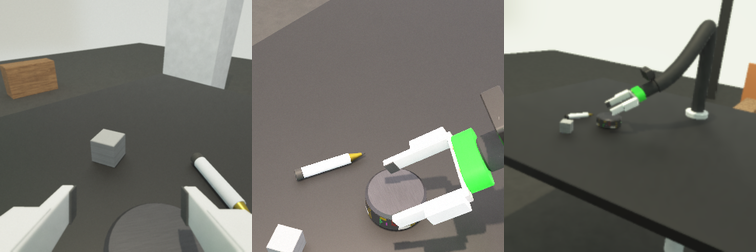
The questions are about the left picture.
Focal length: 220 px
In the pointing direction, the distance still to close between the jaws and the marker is 0.093 m.
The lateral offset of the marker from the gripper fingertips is 0.100 m to the right.
